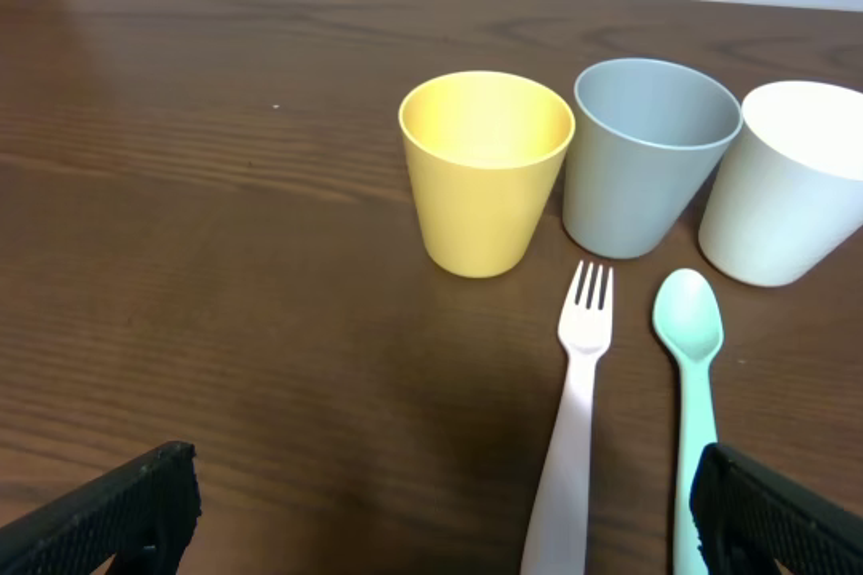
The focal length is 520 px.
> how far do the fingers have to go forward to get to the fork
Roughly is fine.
Approx. 6 centimetres
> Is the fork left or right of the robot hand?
Right
